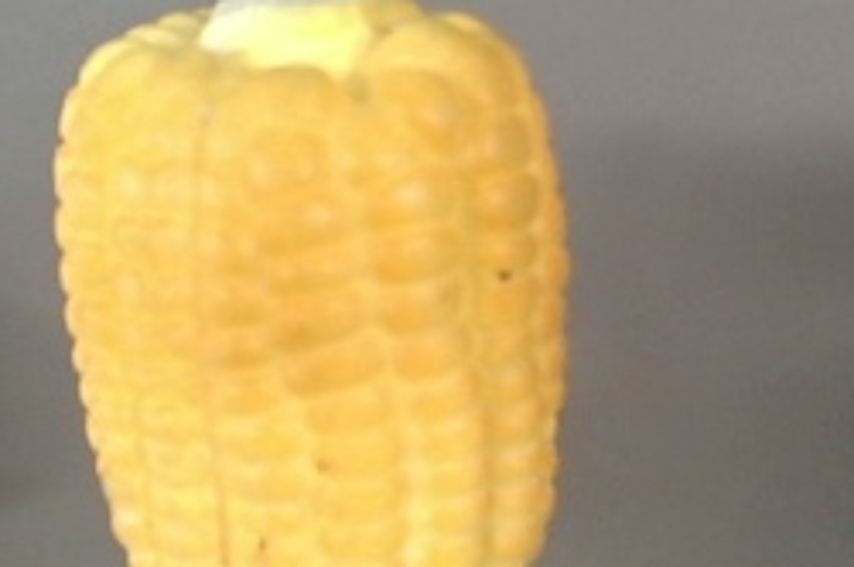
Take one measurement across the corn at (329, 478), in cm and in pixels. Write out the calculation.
Actual span ≈ 4.3 cm
Endpoints: (106, 496), (556, 461)
Apparent span = √((556 - 106)² + (496 - 461)²) = 451 px
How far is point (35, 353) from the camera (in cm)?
42.7
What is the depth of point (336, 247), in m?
0.111
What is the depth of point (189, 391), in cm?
11.5
